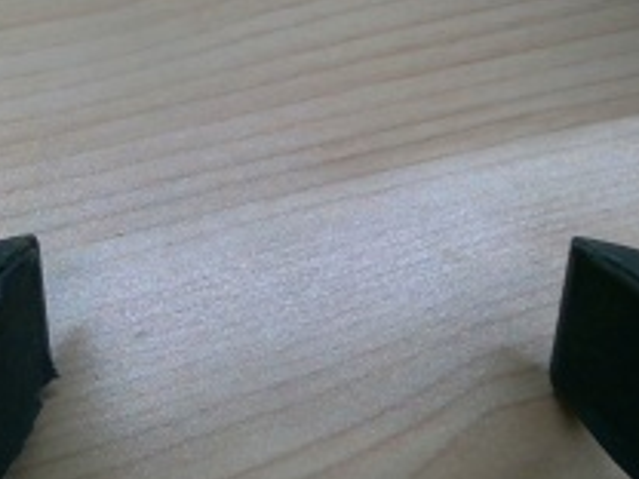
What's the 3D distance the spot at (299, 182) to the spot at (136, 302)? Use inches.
1.4 in
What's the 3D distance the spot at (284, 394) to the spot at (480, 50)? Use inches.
3.3 in
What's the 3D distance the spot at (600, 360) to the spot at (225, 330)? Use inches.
2.1 in
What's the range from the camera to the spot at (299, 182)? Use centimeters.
12.1 cm
